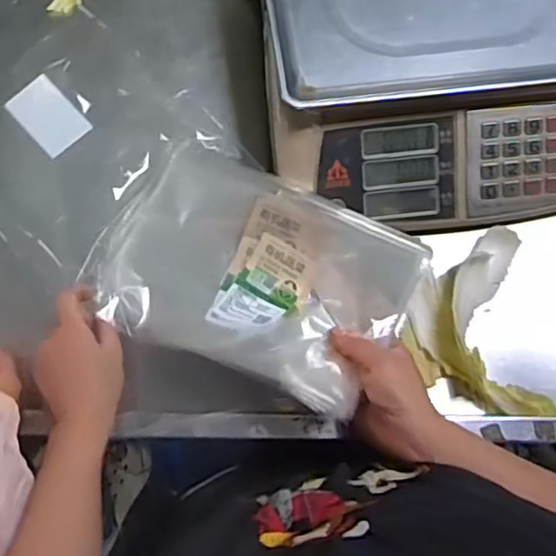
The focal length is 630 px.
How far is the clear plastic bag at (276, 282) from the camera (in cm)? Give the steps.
Opposite edges: (114, 218), (387, 338)
Real span: about 25.8 cm
Apparent span = sqrt((387 - 114)^2 + (338 - 218)^2) = 298 px
Distance from the camera = focal length * real span / apparent span = 630 * 25.8 / 298 = 54.5 cm
